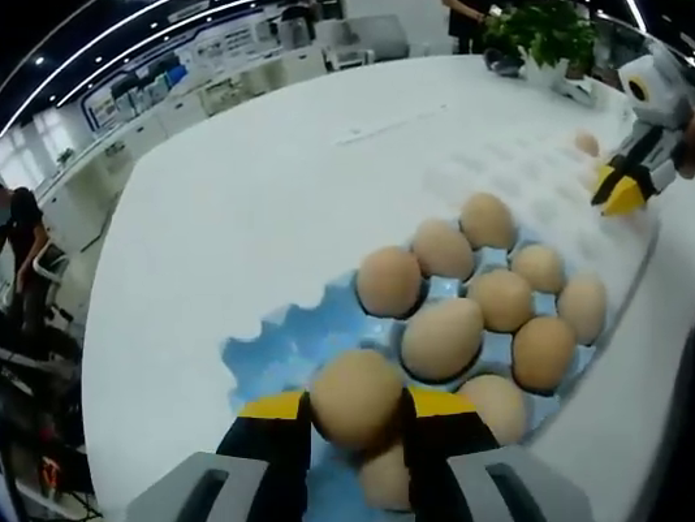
The direct distance between the surface at (558, 138) and the surface at (285, 218) works out to 403 mm.
The surface at (558, 138) sits 289 mm from the camera.
From the viewpoint of this photo, the surface at (357, 254) is 244 mm away.
